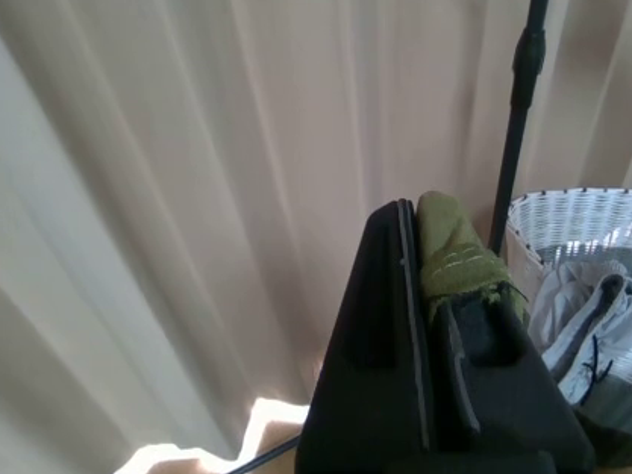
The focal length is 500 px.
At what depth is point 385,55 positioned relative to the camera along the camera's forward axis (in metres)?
0.719

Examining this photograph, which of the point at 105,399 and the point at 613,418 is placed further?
the point at 105,399

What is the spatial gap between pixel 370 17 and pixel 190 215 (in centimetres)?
37.0

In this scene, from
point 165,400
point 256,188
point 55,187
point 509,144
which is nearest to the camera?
point 55,187

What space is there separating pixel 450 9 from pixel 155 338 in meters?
0.630

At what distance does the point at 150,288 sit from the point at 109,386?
0.334m

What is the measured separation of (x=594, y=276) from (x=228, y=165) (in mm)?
521

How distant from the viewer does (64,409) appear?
89.8cm

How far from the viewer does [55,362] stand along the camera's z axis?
0.850 metres

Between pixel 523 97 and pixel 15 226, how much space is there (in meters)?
0.650

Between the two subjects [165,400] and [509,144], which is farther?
[165,400]

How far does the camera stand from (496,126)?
0.839 m

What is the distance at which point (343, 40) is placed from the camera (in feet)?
2.037

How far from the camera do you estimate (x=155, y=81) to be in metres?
0.583

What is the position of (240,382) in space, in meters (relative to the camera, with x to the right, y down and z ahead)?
(-0.152, 0.298, 1.039)

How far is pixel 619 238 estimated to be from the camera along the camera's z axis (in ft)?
3.041

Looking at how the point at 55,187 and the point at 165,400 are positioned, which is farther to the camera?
the point at 165,400

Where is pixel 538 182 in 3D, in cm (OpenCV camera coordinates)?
(47.2, -11.6, 100.6)

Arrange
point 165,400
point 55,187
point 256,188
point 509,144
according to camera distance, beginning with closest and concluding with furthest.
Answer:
point 55,187, point 509,144, point 256,188, point 165,400

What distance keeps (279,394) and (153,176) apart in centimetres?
60.8

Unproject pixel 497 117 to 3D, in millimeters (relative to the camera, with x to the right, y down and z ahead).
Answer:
(314, -207, 827)

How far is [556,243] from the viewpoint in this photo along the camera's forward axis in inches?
38.14

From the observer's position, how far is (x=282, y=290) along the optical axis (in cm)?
88.8
